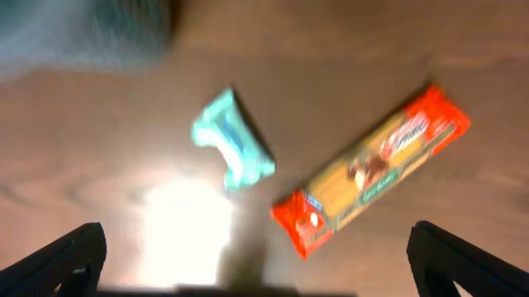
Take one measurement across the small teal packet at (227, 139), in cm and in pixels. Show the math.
Actual size ≈ 12.9 cm
Edge pixels: (208, 104), (252, 184)
Size in the image = sqrt((252 - 208)^2 + (184 - 104)^2) = 91 px
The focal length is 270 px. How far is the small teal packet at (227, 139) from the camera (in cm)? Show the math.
Depth = focal length * actual size / size in the image = 270 * 12.9 / 91 = 38.3 cm
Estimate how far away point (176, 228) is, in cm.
41.9
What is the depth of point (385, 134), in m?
0.384
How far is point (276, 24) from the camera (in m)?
0.385
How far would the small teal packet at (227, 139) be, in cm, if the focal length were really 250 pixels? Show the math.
Depth = focal length * actual size / size in the image = 250 * 12.9 / 91 = 35.4 cm
